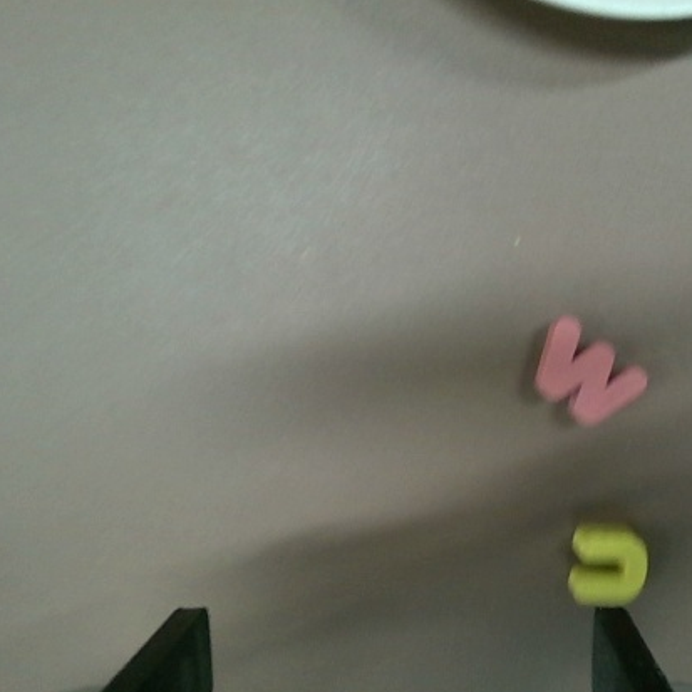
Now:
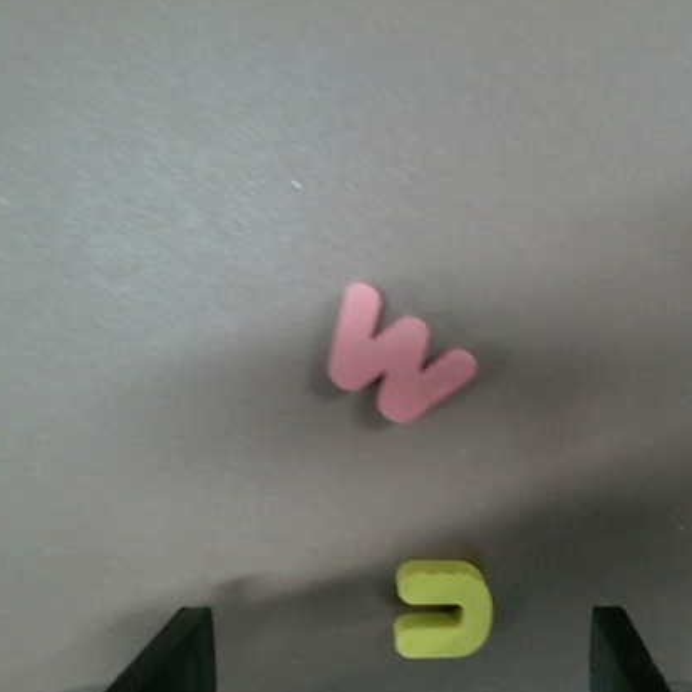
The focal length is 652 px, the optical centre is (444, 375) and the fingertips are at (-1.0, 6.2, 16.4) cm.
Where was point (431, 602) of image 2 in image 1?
[601, 561]
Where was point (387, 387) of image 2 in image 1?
[581, 397]
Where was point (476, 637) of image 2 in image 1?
[634, 588]
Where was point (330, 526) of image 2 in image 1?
[526, 500]
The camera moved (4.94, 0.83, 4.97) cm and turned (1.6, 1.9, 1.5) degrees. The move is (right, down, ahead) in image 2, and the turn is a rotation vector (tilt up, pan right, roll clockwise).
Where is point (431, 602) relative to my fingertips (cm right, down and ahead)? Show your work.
In image 1: (601, 561)
Lens distortion: small
With the camera's turn undone = (601, 561) rotated by (-1.6, -1.9, -1.5) degrees = (585, 575)
Parallax in x = 585 - 431 = 154 px
Pixels from centre = 585 - 444 = 141 px
Depth = (focal length * move right - pixels from centre * move ahead) / parallax = (652 * 4.94 - 141 * 4.97) / 154 = (3220.88 - 700.77) / 154 = 2520.11 / 154 = 16.4 cm
Right of the camera = (x - centre x) * depth / focal length = (431 - 444) * 16.4 / 652 = -0.3 cm
Down from the camera = (y - centre y) * depth / focal length = (602 - 375) * 16.4 / 652 = 5.7 cm
From the fingertips = (right, down, depth) - fingertips = (-0.3, 5.7, 16.4) - (-1.0, 6.2, 16.4) = (0.7, -0.5, 0.0) cm
Between the fingers? yes
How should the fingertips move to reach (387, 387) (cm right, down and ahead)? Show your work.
In image 1: (581, 397)
Lens distortion: small
With the camera's turn undone = (581, 397) rotated by (-1.6, -1.9, -1.5) degrees = (559, 412)
Parallax in x = 559 - 387 = 172 px
Pixels from centre = 559 - 444 = 115 px
Depth = (focal length * move right - pixels from centre * move ahead) / parallax = (652 * 4.94 - 115 * 4.97) / 172 = (3220.88 - 571.55) / 172 = 2649.33 / 172 = 15.4 cm
Right of the camera = (x - centre x) * depth / focal length = (387 - 444) * 15.4 / 652 = -1.3 cm
Down from the camera = (y - centre y) * depth / focal length = (387 - 375) * 15.4 / 652 = 0.3 cm
From the fingertips = (right, down, depth) - fingertips = (-1.3, 0.3, 15.4) - (-1.0, 6.2, 16.4) = (-0.3, -5.9, -1.0) cm
Between the fingers? no
